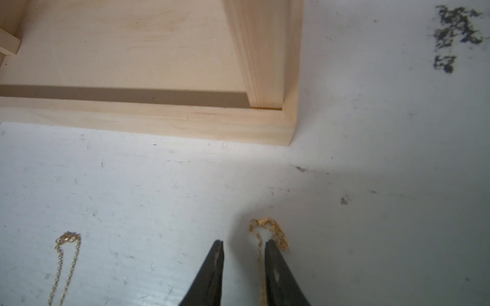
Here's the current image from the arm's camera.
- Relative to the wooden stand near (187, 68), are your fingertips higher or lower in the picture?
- Lower
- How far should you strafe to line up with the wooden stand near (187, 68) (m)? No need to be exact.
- 0.05 meters left
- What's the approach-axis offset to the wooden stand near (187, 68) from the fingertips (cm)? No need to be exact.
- About 9 centimeters
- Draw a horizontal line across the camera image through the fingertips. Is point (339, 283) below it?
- Yes
